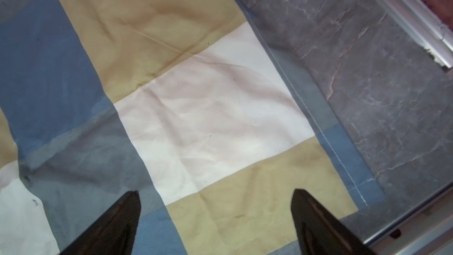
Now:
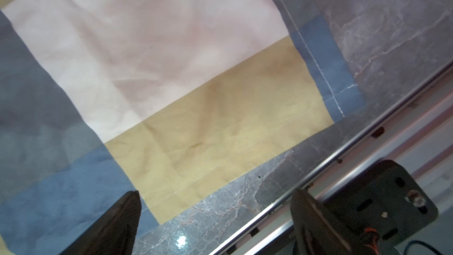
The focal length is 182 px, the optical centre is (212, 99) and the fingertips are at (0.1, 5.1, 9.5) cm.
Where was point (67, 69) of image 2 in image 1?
[148, 146]
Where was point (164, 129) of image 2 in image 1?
[214, 199]
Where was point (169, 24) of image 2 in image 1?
[225, 121]
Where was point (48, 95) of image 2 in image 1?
[132, 164]
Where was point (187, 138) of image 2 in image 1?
[232, 209]
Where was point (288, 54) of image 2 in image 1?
[315, 150]
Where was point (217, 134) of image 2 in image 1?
[257, 209]
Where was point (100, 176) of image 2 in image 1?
[157, 233]
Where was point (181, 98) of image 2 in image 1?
[229, 176]
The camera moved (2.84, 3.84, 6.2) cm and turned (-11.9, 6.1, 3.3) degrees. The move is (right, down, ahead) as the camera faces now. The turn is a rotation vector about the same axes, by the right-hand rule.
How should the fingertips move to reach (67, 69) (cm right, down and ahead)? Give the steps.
Match in image 1: (148, 146)
Lens distortion: small
Without the rotation = (148, 146) rotated by (11.9, -6.1, -3.3) degrees = (130, 112)
Disparity in x = 130 - 67 = 63 px
Pixels from centre = 130 - 212 = -82 px
Depth = (focal length * move right - pixels from centre * move ahead) / disparity = (182 * 2.84 - (-82) * 6.2) / 63 = (516.88 - (-508.4)) / 63 = 1025.28 / 63 = 16.3 cm
Right of the camera ~ -13.1 cm
Down from the camera ~ -2.5 cm
From the fingertips = (right, down, depth) - fingertips = (-13.1, -2.5, 16.3) - (0.1, 5.1, 9.5) = (-13.2, -7.6, 6.8) cm
Would the fingertips close on that exact spot? no
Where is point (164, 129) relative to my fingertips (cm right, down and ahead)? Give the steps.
Match in image 1: (214, 199)
Lens distortion: small
Without the rotation = (214, 199) rotated by (11.9, -6.1, -3.3) degrees = (199, 155)
Disparity in x = 199 - 164 = 35 px
Pixels from centre = 199 - 212 = -13 px
Depth = (focal length * move right - pixels from centre * move ahead) / disparity = (182 * 2.84 - (-13) * 6.2) / 35 = (516.88 - (-80.6)) / 35 = 597.48 / 35 = 17.1 cm
Right of the camera ~ -4.5 cm
Down from the camera ~ 2.6 cm
From the fingertips = (right, down, depth) - fingertips = (-4.5, 2.6, 17.1) - (0.1, 5.1, 9.5) = (-4.6, -2.5, 7.6) cm
Would the fingertips close on that exact spot? no
